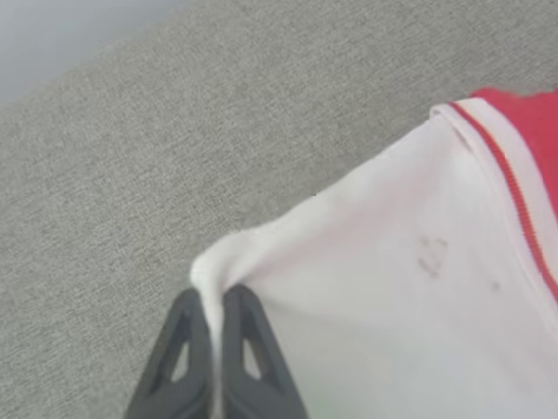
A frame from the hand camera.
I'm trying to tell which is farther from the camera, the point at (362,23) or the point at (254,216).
the point at (362,23)
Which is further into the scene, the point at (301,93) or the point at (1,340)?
the point at (301,93)
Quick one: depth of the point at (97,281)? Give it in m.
0.233 metres
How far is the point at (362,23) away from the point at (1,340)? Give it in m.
0.212 metres
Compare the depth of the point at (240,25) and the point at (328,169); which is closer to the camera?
the point at (328,169)
